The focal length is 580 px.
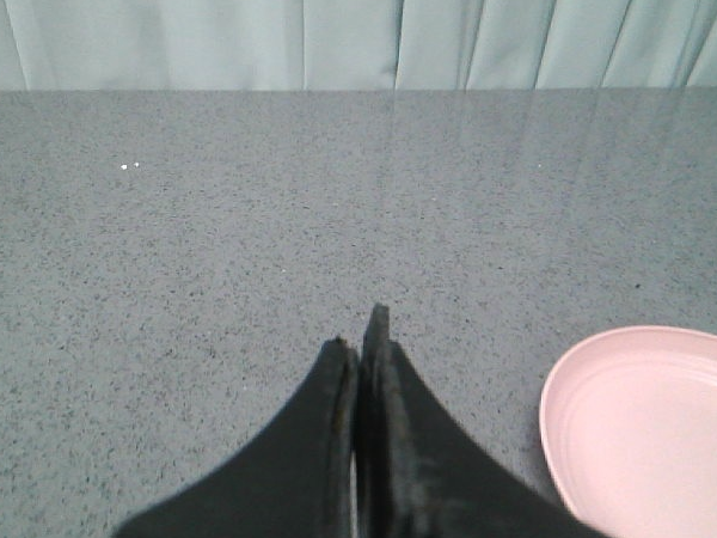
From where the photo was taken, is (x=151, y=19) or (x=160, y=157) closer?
(x=160, y=157)

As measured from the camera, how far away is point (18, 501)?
30.5 cm

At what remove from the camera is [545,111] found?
710 millimetres

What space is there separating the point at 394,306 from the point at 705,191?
367 millimetres

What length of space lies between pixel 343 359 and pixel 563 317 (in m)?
0.35

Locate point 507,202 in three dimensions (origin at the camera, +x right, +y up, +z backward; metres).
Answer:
(0.140, 0.062, -0.547)

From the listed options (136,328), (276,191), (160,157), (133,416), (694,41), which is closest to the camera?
(133,416)

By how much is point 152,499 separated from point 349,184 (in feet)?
1.09

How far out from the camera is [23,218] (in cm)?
49.4

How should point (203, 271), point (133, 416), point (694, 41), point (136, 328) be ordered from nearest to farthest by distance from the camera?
point (133, 416)
point (136, 328)
point (203, 271)
point (694, 41)

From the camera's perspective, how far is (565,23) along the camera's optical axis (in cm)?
71.8

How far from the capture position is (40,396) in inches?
13.97

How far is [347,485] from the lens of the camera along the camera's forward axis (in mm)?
84

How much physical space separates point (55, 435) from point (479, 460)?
324 millimetres

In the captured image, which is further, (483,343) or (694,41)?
(694,41)

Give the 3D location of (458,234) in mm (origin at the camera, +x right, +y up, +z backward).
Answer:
(86, 29, -503)

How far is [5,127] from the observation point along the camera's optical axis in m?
0.61

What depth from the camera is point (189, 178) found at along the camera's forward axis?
21.84 inches

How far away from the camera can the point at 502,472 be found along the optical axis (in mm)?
74

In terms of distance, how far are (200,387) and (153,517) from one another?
317mm

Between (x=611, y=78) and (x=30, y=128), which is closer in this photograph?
(x=30, y=128)

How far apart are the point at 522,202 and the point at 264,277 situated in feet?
0.84

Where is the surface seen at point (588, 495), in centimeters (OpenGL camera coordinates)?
(12.2, -12.0, -31.6)
